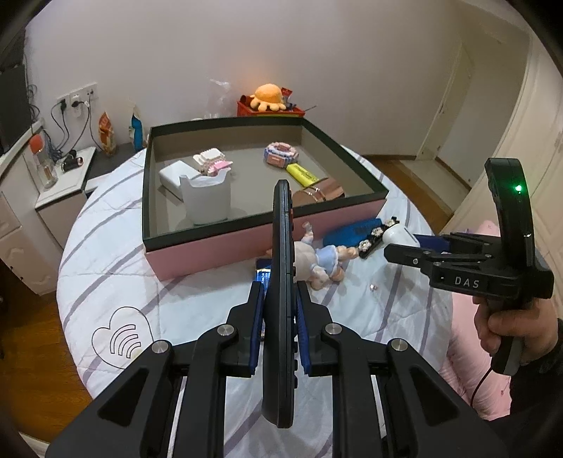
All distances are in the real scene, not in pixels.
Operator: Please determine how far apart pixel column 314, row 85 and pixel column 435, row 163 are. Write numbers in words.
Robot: Two hundred ninety-four centimetres
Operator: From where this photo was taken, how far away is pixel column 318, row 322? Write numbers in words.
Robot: Eight centimetres
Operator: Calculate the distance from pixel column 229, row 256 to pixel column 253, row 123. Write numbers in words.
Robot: Twenty-six centimetres
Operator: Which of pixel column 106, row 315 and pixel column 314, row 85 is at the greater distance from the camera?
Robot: Pixel column 314, row 85
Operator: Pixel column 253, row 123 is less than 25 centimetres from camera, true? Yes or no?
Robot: No
